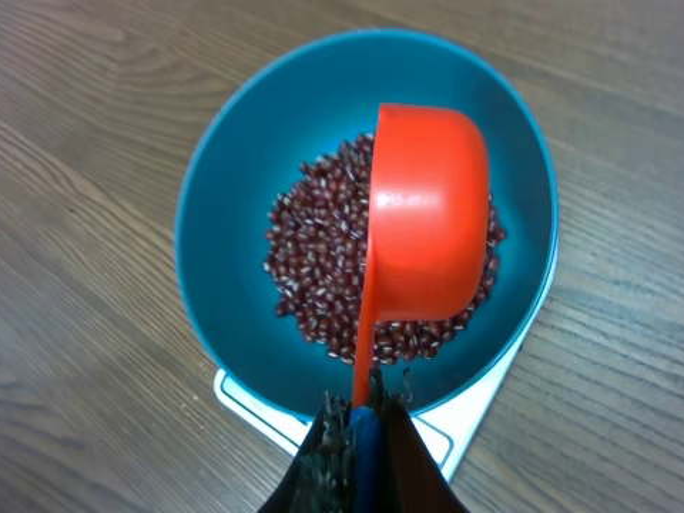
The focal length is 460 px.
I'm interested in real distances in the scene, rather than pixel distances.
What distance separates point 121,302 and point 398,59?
0.272m

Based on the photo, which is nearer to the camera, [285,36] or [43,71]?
[285,36]

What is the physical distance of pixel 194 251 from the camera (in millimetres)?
225

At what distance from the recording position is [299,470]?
6.4 cm

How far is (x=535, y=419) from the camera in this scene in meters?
0.245

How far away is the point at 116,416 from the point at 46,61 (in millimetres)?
325

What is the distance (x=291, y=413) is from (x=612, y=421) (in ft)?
0.555

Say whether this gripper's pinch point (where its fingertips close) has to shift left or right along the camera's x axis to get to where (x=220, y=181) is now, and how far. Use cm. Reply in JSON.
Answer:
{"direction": "left", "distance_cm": 6.8}

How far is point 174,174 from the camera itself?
362mm

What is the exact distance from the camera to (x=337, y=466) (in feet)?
0.212

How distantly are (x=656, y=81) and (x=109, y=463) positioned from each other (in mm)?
434

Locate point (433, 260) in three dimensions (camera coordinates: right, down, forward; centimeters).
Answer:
(2.2, 0.1, 11.0)

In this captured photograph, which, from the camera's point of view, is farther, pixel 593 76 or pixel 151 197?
pixel 151 197

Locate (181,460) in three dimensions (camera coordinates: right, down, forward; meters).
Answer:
(-0.107, 0.137, 0.318)

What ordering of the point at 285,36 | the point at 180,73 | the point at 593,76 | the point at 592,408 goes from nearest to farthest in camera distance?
1. the point at 592,408
2. the point at 593,76
3. the point at 285,36
4. the point at 180,73

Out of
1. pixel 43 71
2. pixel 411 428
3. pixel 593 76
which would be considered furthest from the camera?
pixel 43 71

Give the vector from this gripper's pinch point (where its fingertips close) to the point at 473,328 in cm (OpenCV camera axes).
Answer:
(5.6, 0.0, 12.3)

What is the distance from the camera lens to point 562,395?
24.2cm

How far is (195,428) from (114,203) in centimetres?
18.8

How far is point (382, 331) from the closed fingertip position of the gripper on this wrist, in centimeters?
13.4

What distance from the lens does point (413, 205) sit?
10.8 cm

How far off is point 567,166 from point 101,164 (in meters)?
0.353

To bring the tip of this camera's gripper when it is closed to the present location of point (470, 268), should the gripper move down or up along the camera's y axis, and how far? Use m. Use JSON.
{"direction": "up", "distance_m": 0.031}

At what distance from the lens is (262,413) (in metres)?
0.285

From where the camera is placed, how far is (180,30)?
1.269 feet

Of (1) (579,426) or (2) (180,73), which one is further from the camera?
(2) (180,73)

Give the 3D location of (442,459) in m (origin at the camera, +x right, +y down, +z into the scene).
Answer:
(0.053, 0.107, 0.240)
